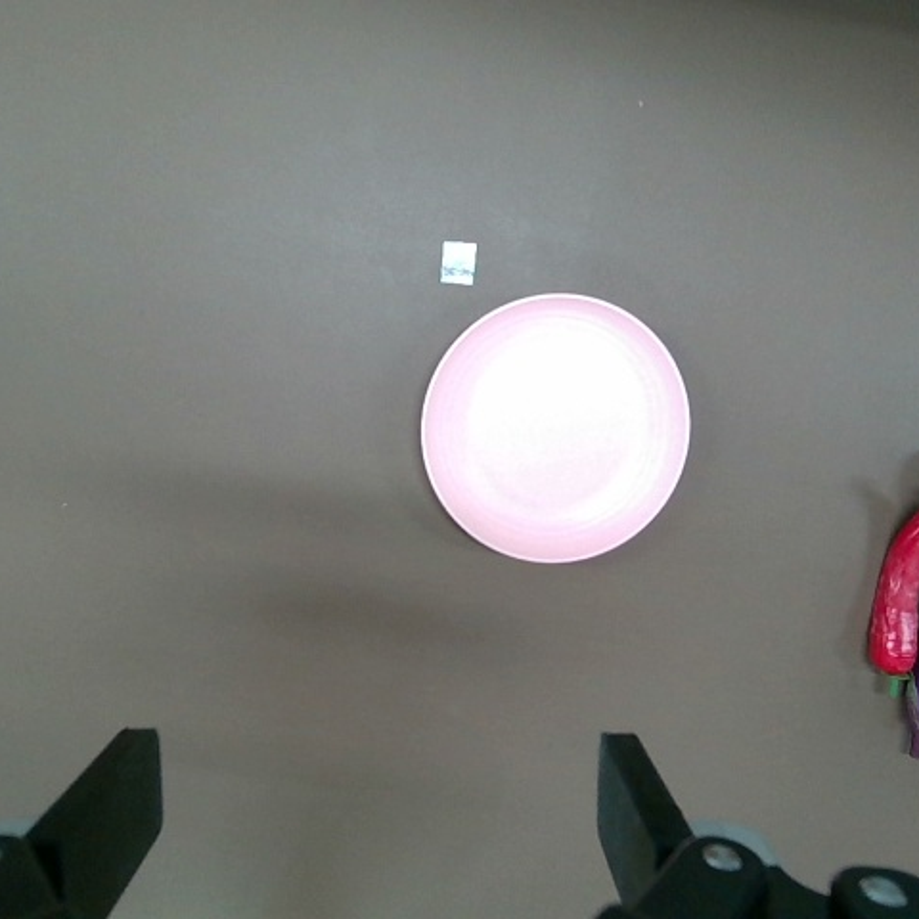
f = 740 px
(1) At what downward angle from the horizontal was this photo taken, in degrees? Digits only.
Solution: 81
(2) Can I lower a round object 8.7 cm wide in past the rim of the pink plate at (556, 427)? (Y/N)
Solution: Y
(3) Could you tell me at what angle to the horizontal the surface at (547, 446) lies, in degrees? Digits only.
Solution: 1
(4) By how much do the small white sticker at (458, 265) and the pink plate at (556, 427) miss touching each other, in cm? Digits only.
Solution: 2.7
